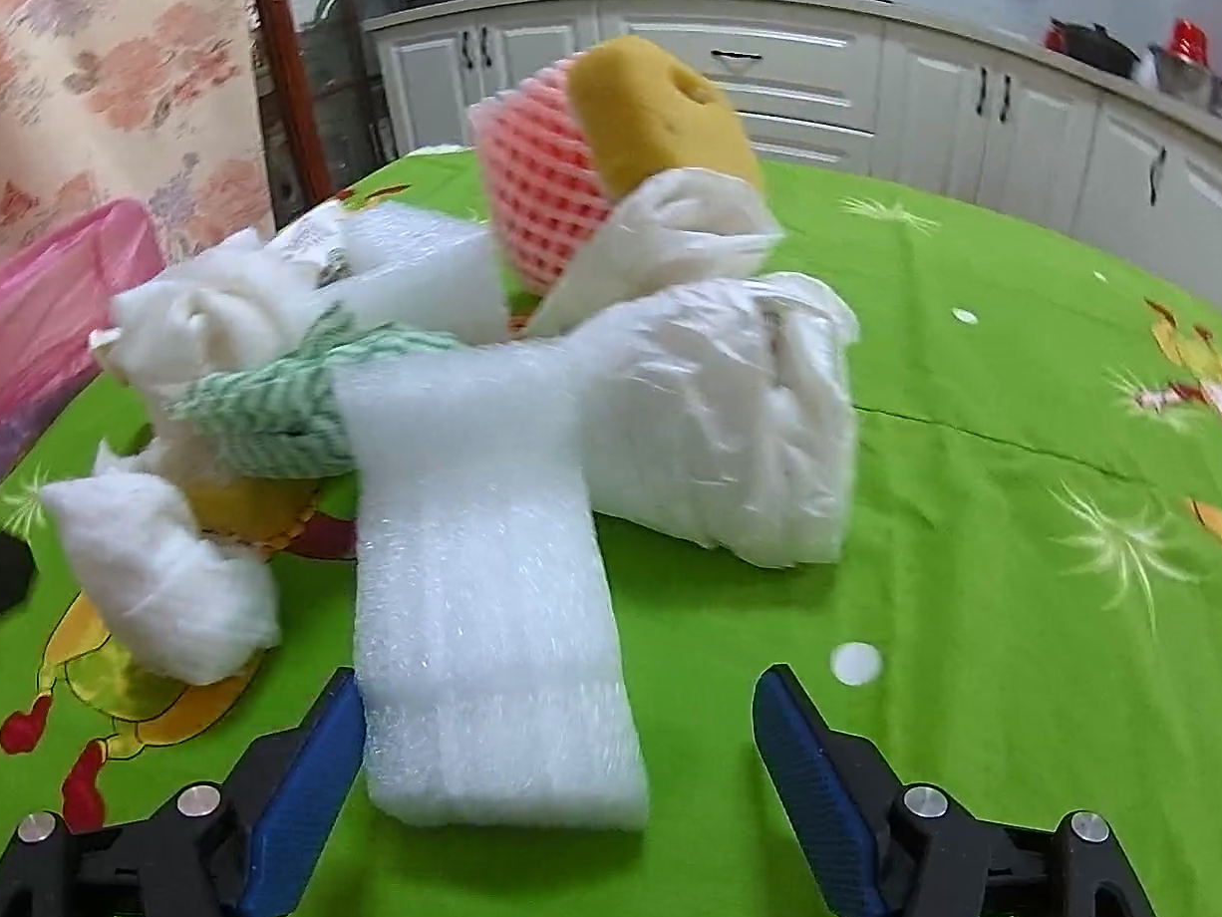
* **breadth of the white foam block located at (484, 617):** 5.1 cm
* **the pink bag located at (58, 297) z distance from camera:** 24.5 cm
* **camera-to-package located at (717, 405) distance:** 12.8 cm
